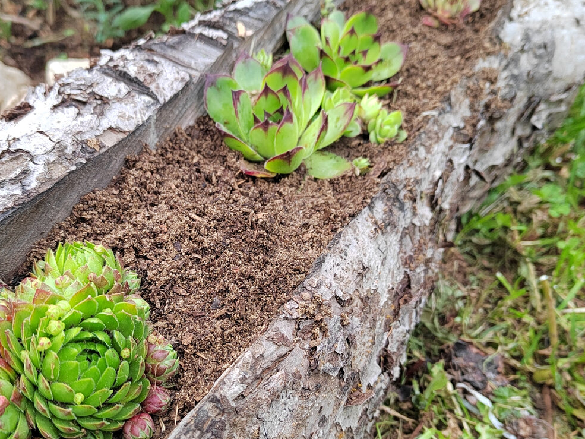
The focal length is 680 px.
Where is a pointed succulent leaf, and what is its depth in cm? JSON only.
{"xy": [221, 101], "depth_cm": 39.7}
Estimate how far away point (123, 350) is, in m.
0.291
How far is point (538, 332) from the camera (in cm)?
46.8
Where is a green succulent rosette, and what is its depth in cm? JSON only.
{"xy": [76, 357], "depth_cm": 28.7}
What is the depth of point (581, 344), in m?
0.460
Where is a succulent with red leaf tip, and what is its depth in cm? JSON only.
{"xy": [448, 1], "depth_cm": 48.4}
